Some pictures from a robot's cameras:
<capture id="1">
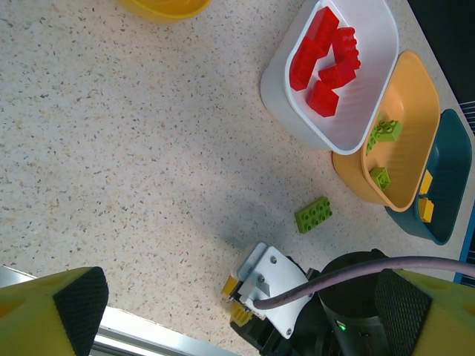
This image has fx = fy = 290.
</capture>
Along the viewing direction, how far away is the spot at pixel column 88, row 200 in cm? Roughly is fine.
27
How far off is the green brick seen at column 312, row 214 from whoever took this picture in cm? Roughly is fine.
41
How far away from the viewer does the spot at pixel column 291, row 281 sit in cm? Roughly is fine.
26
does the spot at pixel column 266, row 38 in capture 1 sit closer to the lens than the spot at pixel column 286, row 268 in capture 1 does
no
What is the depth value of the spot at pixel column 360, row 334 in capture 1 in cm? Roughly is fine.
18
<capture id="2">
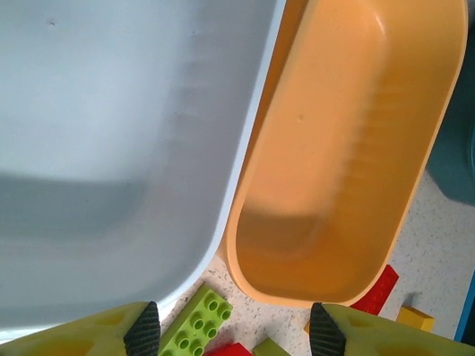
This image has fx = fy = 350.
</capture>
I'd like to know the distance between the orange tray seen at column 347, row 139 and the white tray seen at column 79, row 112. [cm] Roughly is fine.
21
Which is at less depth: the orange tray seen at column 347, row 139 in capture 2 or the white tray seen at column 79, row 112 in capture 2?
white tray
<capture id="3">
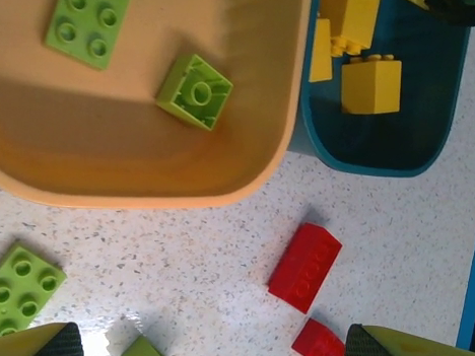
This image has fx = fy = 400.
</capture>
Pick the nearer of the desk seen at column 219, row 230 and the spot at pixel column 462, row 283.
desk seen at column 219, row 230
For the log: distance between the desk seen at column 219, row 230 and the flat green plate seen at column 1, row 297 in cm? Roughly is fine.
14
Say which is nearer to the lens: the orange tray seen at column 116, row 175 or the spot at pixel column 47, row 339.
spot at pixel column 47, row 339
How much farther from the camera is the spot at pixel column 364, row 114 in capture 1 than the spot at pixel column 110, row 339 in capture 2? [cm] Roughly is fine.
34
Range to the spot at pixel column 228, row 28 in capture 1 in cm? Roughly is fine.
34
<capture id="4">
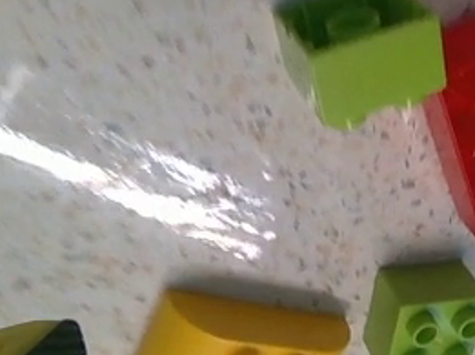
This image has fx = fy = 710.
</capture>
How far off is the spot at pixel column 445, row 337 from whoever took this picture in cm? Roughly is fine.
23
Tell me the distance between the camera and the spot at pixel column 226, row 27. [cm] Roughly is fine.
18
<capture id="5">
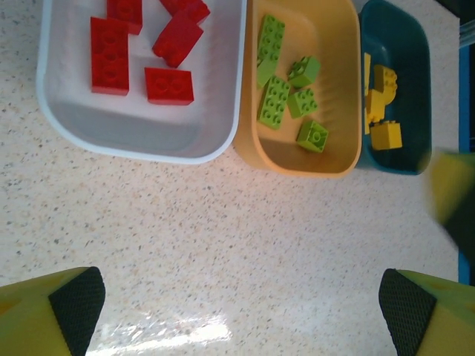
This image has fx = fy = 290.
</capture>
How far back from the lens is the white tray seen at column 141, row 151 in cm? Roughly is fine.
24
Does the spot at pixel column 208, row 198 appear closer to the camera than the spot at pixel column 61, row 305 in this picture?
no
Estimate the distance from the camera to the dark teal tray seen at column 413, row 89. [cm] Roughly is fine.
47
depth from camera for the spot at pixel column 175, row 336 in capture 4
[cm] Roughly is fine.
21
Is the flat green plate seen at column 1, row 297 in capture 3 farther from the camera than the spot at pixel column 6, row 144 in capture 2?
yes
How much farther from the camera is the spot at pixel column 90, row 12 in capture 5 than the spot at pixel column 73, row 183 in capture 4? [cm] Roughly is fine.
8
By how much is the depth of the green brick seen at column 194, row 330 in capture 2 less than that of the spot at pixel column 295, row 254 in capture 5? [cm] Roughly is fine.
14
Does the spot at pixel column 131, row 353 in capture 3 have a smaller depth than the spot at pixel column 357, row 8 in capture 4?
no
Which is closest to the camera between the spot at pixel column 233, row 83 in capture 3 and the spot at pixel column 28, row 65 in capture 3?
spot at pixel column 28, row 65 in capture 3
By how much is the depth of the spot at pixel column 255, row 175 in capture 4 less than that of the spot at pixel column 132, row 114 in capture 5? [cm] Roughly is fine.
9
